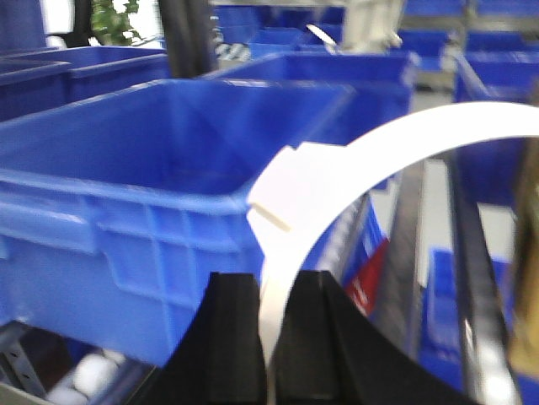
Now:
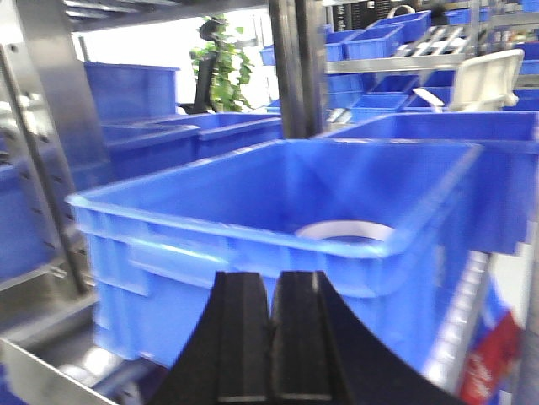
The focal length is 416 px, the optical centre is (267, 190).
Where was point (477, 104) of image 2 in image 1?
[364, 43]
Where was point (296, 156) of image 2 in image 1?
[181, 98]
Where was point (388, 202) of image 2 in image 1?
[273, 145]
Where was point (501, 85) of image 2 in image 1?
[386, 25]
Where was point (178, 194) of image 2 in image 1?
[42, 143]
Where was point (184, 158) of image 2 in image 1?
[55, 99]
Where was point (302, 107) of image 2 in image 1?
[189, 43]
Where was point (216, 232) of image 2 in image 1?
[73, 190]
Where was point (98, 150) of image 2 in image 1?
out of view
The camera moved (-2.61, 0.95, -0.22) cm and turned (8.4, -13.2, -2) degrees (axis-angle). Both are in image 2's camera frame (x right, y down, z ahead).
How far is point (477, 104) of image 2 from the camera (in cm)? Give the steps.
Same point in image 1: (364, 43)
Lens distortion: small
Corrected for the turn = (364, 43) rotated by (-8.4, 13.2, 2) degrees = (471, 105)
Shift in x = 471 - 477 = -6 px, too small to triangulate
Estimated depth: about 215.0 cm
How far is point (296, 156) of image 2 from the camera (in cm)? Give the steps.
Same point in image 1: (181, 98)
Lens distortion: small
Corrected for the turn = (181, 98) rotated by (-8.4, 13.2, 2) degrees = (281, 161)
Shift in x = 281 - 296 = -15 px
Pixels from centre = 281 - 267 = 14 px
Depth = (focal length * move right - pixels from centre * move ahead) / shift = (416 * (-2.61) - 14 * (-0.22)) / (-15) = (-1085.76 - (-3.08)) / (-15) = -1082.68 / (-15) = 72.2 cm
